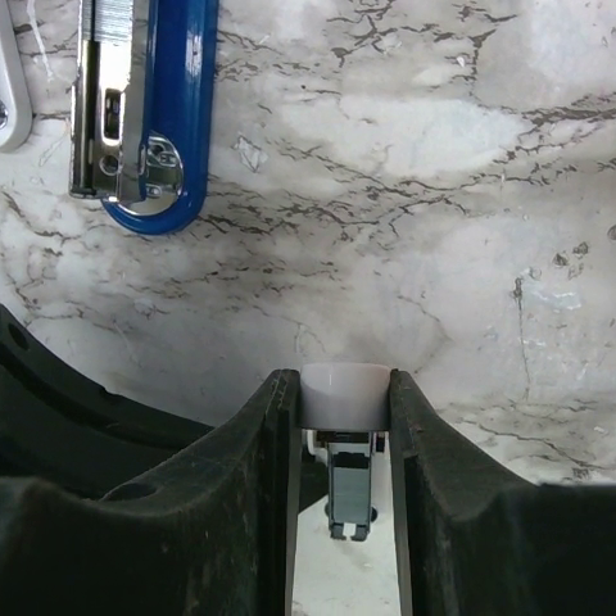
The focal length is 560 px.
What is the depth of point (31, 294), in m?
0.21
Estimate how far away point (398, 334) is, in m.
0.19
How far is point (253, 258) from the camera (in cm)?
19.3
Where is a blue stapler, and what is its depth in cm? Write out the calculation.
Position in the image: (144, 82)
Endpoints: (72, 111), (209, 118)
Apparent size = sqrt((209 - 72)**2 + (118 - 111)**2) = 137 px
True size ~ 4.0 cm
Distance from the camera = focal length * true size / apparent size = 560 * 4.0 / 137 = 16.4 cm
